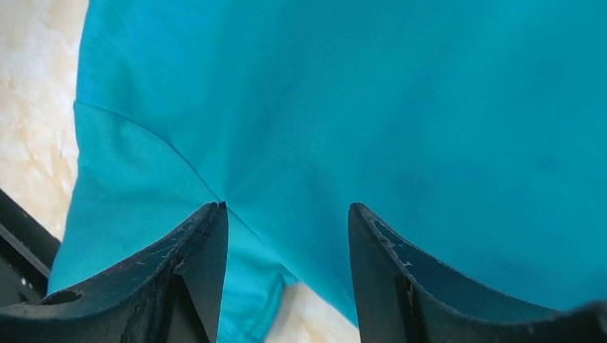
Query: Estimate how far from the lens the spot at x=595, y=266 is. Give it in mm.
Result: 182 mm
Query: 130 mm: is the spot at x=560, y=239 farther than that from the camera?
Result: yep
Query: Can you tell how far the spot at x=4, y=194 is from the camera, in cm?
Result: 30.4 cm
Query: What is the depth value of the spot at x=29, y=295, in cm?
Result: 29.8 cm
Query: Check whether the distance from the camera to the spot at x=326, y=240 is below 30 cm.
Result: yep
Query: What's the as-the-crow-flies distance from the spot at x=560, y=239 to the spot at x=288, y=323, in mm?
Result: 136 mm
